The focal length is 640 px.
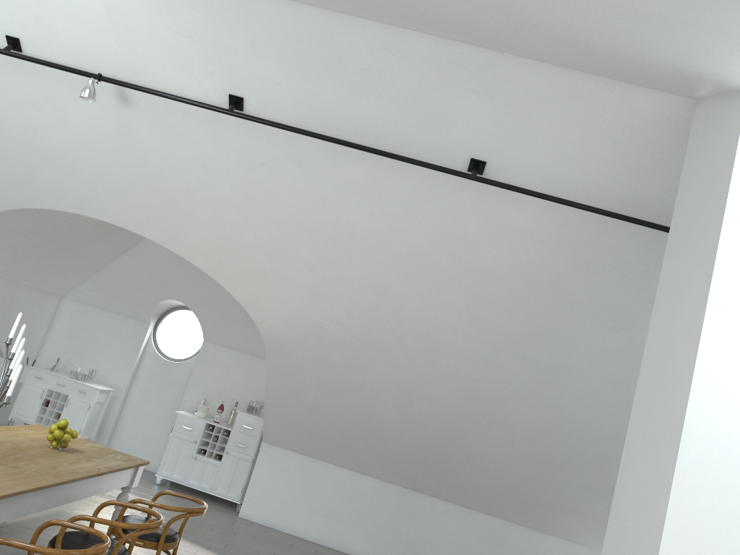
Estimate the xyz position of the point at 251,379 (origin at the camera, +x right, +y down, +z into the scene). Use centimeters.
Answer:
(-163, 167, 880)

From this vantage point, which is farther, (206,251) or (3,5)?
(206,251)

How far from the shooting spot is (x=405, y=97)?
4509 mm

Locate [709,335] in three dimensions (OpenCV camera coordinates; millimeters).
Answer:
(1581, 361, 2984)

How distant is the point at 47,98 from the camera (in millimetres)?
5374

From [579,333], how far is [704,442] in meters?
2.60

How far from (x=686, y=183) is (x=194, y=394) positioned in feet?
22.9

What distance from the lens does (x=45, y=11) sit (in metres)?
4.85

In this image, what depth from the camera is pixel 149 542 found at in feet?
14.4

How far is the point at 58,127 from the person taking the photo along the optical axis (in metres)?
5.54

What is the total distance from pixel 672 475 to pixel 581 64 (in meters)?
2.34

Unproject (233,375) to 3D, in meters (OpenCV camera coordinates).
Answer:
(-1.88, 1.61, 8.82)

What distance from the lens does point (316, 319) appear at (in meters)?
6.22

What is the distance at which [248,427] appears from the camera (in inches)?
320

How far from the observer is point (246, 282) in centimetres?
615

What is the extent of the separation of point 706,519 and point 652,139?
7.98 feet

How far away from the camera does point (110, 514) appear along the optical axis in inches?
247

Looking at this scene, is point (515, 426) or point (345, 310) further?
point (515, 426)

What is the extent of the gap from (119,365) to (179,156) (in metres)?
4.65

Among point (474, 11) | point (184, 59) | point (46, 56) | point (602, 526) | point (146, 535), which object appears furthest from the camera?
point (602, 526)

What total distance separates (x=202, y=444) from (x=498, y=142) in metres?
5.86

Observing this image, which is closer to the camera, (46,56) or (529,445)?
(46,56)

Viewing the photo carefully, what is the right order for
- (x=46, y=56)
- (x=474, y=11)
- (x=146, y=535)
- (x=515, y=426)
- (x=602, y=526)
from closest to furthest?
(x=474, y=11)
(x=146, y=535)
(x=46, y=56)
(x=515, y=426)
(x=602, y=526)
